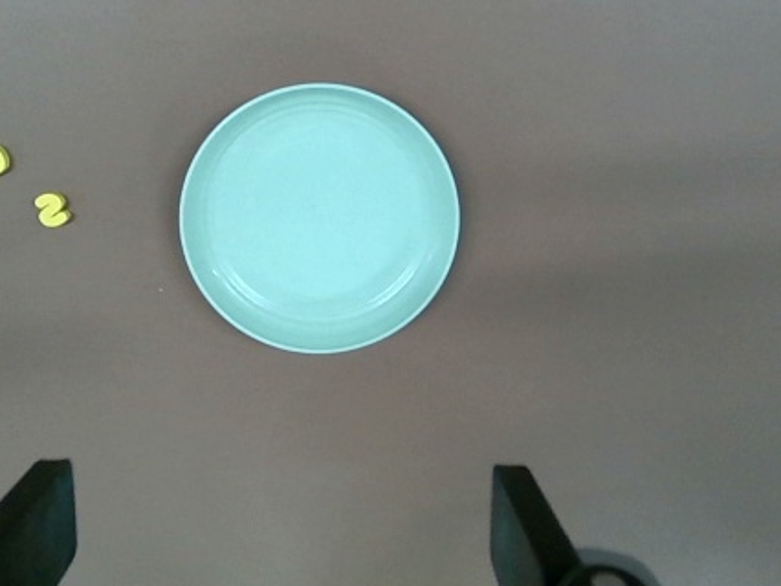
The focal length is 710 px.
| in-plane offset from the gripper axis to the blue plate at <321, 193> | Right: 0.4 cm, up: 4.0 cm. |
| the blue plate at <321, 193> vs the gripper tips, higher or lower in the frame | Higher. |
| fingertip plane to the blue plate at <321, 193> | 36.2 cm. |
